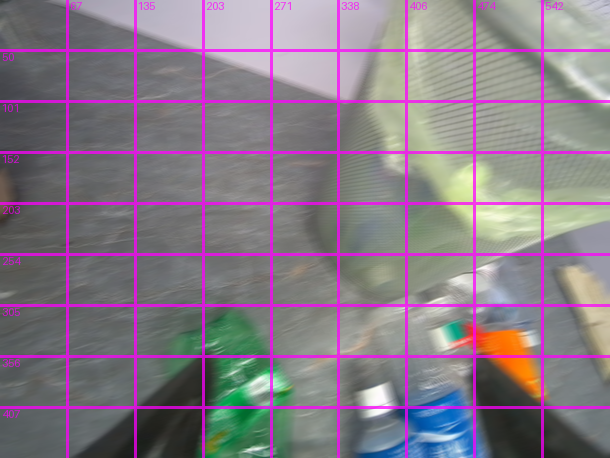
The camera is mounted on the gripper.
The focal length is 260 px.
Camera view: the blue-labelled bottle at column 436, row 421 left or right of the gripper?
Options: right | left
right
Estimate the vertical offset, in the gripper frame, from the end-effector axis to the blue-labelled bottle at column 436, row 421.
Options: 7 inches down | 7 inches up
7 inches down
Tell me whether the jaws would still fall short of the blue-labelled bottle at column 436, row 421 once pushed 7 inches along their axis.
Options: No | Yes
No
